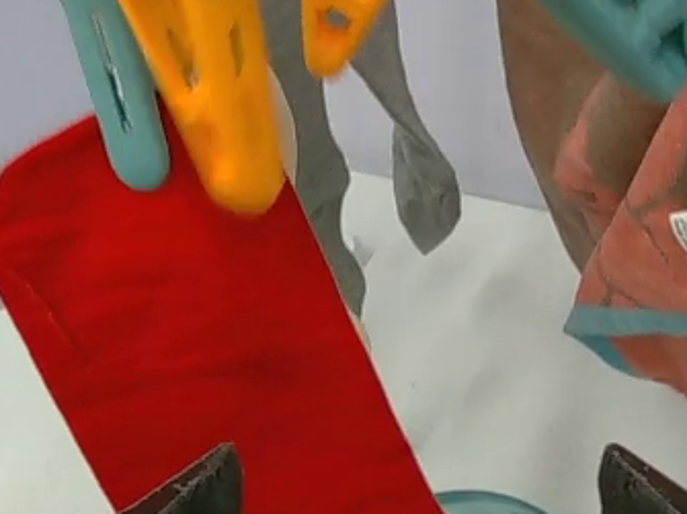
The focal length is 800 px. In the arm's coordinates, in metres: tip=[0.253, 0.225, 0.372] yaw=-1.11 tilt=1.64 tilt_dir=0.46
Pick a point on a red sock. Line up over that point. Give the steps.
Red sock: at (226, 412)
Spot straight below the gripper: below the image
Gap right in the image ~ -0.055 m
Gap up in the image ~ 0.046 m
Image right, in the arm's axes = (cos(yaw), sin(yaw)) = (cos(-1.11), sin(-1.11)) = (0.445, -0.896)
Image up, in the arm's axes = (-sin(yaw), cos(yaw)) = (0.896, 0.445)
Move = gap right * image right + gap up * image up = -0.055 * (0.445, -0.896) + 0.046 * (0.896, 0.445) = (0.017, 0.070) m
Target = tip + move = (0.253, 0.225) + (0.017, 0.070) = (0.270, 0.295) m
Length of the move = sqrt(0.017**2 + 0.070**2) = 0.072 m
Lined up already (within 0.02 m)? 0.072 >= 0.02, so no
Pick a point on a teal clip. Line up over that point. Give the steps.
Teal clip: at (115, 84)
Spot straight below the gripper: below the image
Gap right in the image ~ -0.062 m
Gap up in the image ~ 0.078 m
Image right, in the arm's axes = (cos(yaw), sin(yaw)) = (cos(-1.11), sin(-1.11)) = (0.445, -0.896)
Image up, in the arm's axes = (-sin(yaw), cos(yaw)) = (0.896, 0.445)
Move = gap right * image right + gap up * image up = -0.062 * (0.445, -0.896) + 0.078 * (0.896, 0.445) = (0.042, 0.090) m
Target = tip + move = (0.253, 0.225) + (0.042, 0.090) = (0.295, 0.315) m
Length of the move = sqrt(0.042**2 + 0.090**2) = 0.099 m
Lined up already (within 0.02 m)? 0.099 >= 0.02, so no
